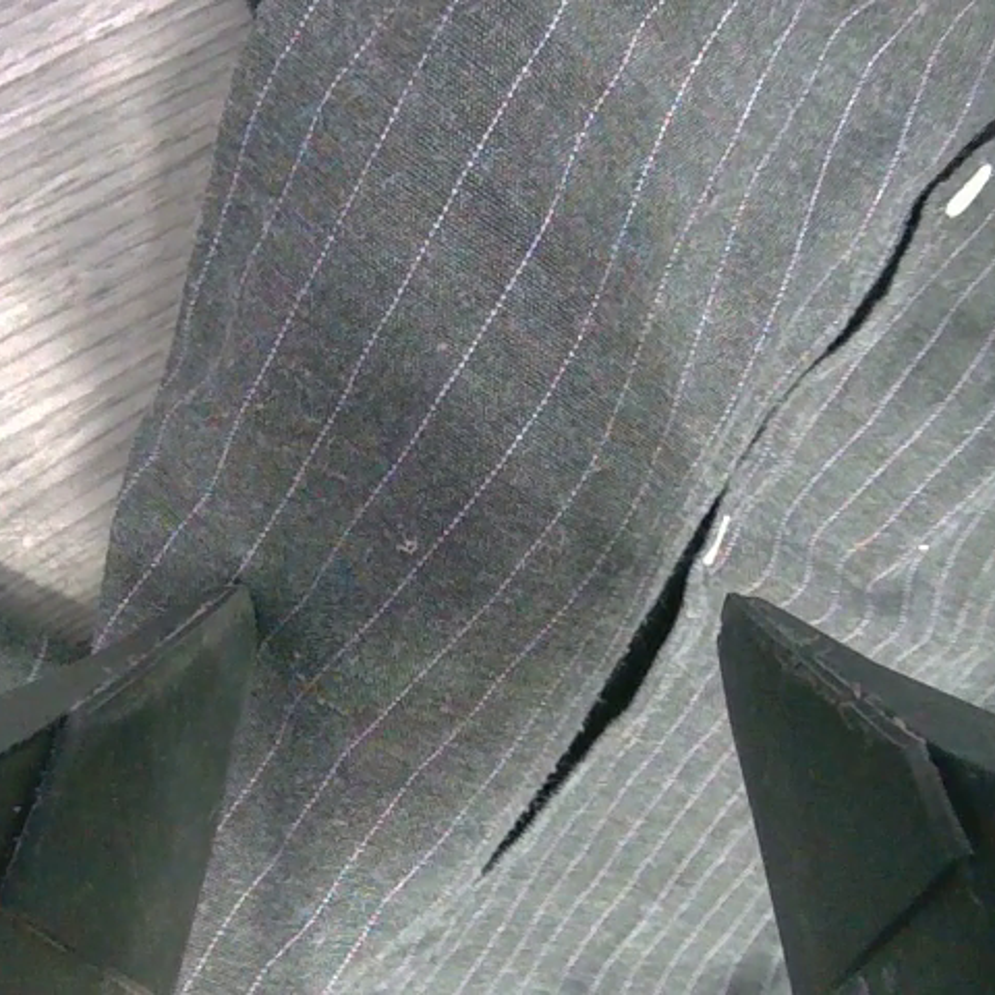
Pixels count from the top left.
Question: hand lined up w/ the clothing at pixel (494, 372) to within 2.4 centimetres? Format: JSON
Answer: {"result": false}

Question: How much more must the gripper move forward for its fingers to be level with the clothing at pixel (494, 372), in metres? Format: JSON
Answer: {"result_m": 0.015}

